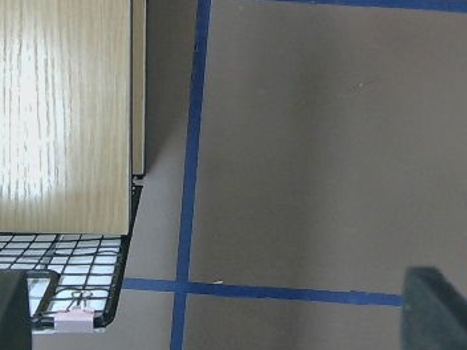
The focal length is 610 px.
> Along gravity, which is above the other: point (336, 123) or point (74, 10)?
point (74, 10)
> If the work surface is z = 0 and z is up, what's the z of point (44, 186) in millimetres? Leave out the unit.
74
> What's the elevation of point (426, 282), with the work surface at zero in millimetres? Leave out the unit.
352
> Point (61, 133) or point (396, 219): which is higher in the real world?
point (61, 133)
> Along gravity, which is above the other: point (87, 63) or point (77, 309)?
point (77, 309)
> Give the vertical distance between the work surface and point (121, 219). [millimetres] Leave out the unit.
66
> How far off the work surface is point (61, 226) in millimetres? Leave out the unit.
70
